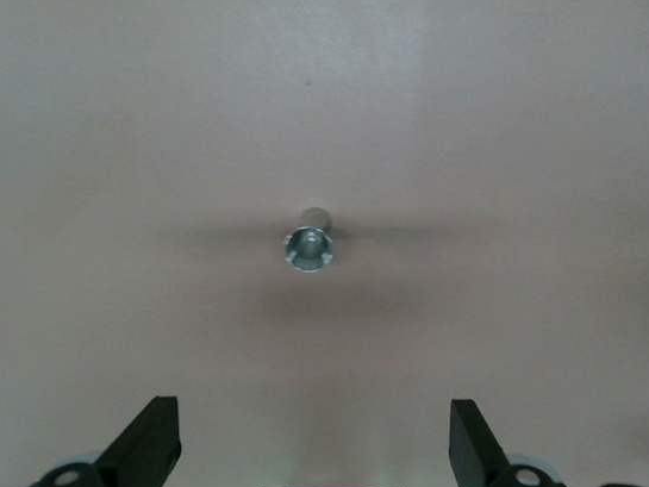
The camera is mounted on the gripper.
**Question:** Which one is farther, camera-wise: the spot at [470, 470] or the spot at [607, 275]?
(A) the spot at [470, 470]
(B) the spot at [607, 275]
**Answer:** B

**Question:** Which one is farther, camera-wise: the spot at [470, 73] or the spot at [85, 256]?
(A) the spot at [85, 256]
(B) the spot at [470, 73]
**Answer:** A

**Question:** Quick one: depth of the spot at [640, 191]?
(A) 33 centimeters
(B) 55 centimeters
**Answer:** B

**Question:** Camera-to-spot at [625, 313] range?
(A) 92 centimeters
(B) 59 centimeters
**Answer:** B

**Question:** How much distance separates the camera from the spot at [403, 269]?
(A) 20 centimeters
(B) 34 centimeters
(C) 59 centimeters
**Answer:** C

